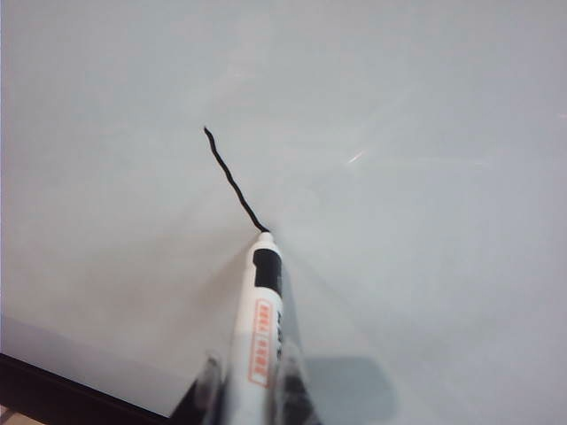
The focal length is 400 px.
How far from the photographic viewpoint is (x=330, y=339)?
0.629ft

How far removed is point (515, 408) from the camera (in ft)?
0.581

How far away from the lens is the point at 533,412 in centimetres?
17.5

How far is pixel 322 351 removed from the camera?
194 millimetres

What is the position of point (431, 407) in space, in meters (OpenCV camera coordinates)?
(0.066, 0.091, 0.188)

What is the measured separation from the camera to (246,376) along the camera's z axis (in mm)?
88

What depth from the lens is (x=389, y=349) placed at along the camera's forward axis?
0.611 ft

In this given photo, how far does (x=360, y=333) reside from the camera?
7.41 inches

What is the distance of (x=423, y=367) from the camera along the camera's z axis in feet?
0.603

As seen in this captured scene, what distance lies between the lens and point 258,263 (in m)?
0.145
